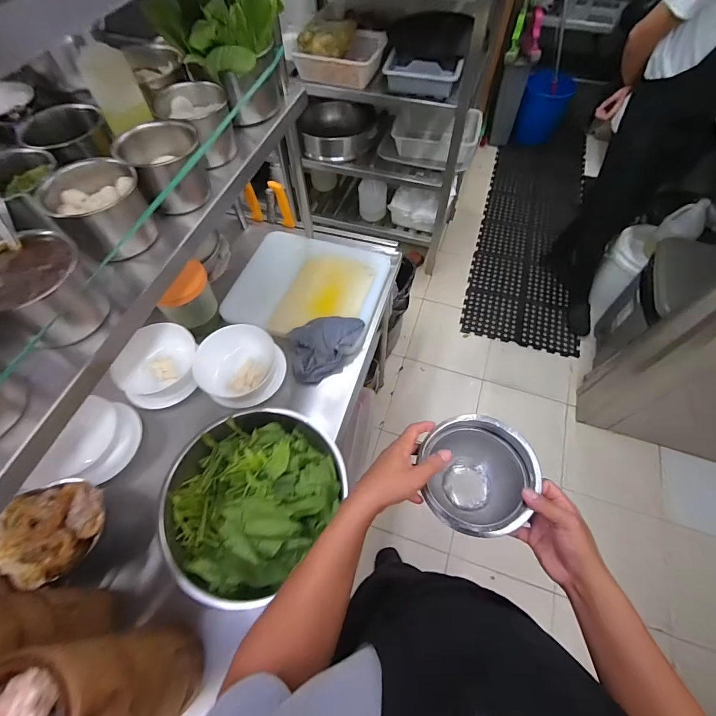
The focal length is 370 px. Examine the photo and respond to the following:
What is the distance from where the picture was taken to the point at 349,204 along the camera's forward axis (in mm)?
2277

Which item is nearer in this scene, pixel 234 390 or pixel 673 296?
pixel 234 390

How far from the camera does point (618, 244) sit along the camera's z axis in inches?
75.59

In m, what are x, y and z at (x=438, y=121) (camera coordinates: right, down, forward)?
(0.418, -1.224, 1.905)

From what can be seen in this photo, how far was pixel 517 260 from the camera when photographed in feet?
7.929

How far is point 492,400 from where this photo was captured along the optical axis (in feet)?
6.206

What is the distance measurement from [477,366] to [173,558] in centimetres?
172.8

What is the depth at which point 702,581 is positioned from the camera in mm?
1420

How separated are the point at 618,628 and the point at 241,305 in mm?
987

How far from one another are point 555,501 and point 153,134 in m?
0.804

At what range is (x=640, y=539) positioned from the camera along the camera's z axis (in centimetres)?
157.7

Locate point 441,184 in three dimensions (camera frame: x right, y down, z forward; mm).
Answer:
(420, -871, 1846)

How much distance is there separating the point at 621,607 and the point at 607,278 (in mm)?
1992

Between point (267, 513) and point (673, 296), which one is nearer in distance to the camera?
point (267, 513)

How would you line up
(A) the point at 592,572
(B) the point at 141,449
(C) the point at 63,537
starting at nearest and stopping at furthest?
(A) the point at 592,572 < (C) the point at 63,537 < (B) the point at 141,449

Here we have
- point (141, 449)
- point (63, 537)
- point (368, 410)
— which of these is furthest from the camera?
point (368, 410)

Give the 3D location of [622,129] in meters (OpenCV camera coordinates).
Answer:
(1.107, -0.954, 1.535)

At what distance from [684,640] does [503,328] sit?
4.946 ft

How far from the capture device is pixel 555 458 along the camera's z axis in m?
1.756

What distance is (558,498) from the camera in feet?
1.729

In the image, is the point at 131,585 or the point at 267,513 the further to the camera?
the point at 131,585

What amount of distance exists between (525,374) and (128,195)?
1.917 m

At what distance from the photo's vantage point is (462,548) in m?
1.504
